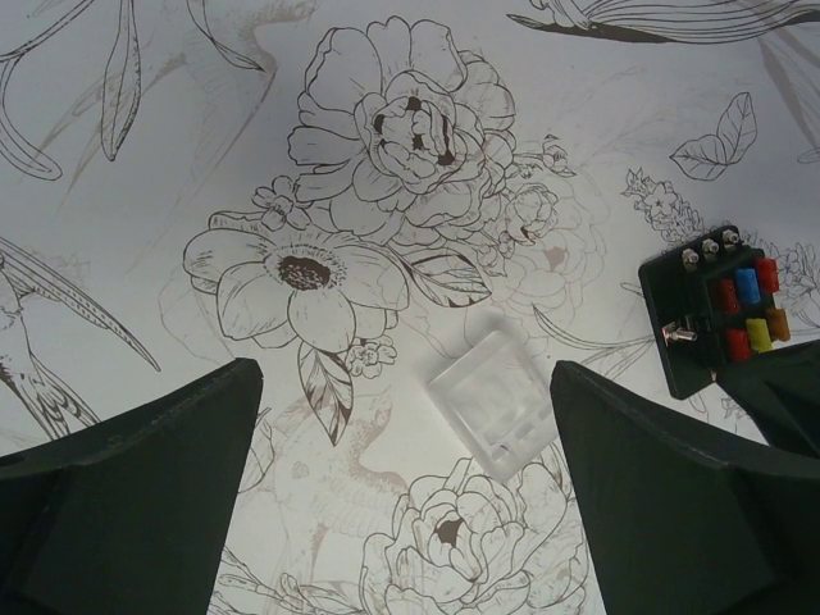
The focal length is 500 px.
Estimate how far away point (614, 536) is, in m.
0.105
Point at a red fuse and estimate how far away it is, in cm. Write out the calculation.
Position in the image: (766, 265)
Edges: (765, 259), (768, 292)
Size in the image = √((768 − 765)² + (292 − 259)²) = 33 px
Real size ≈ 1.8 cm
Distance = focal length × real size / size in the image = 500 × 1.8 / 33 = 27.3 cm
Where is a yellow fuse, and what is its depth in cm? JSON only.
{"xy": [756, 326], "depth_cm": 27.2}
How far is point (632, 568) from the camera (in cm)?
9.6
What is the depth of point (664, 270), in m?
0.279
